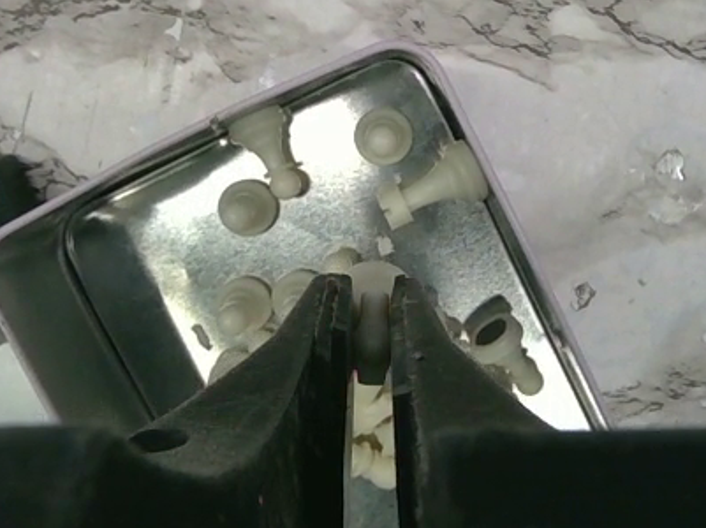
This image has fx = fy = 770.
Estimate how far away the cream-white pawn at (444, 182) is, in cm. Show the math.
True size ≈ 2.7 cm
Edges: (385, 212), (478, 166)
Size in pixels = √((478 − 385)² + (212 − 166)²) = 104 px
Distance = focal length × true size / size in pixels = 770 × 2.7 / 104 = 20.0 cm
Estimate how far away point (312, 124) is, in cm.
21.4
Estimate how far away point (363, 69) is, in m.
0.212
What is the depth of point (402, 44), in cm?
20.6
